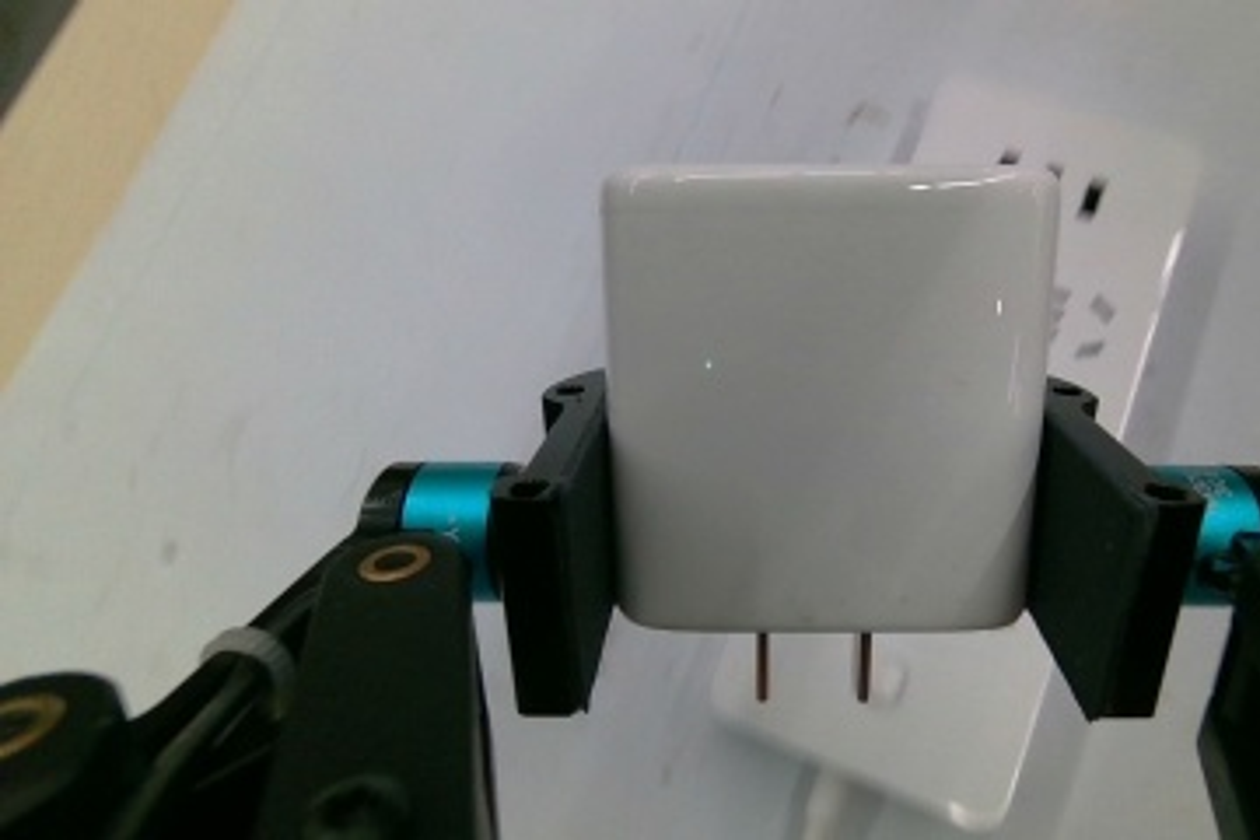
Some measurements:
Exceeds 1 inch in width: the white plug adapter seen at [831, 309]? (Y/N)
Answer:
Y
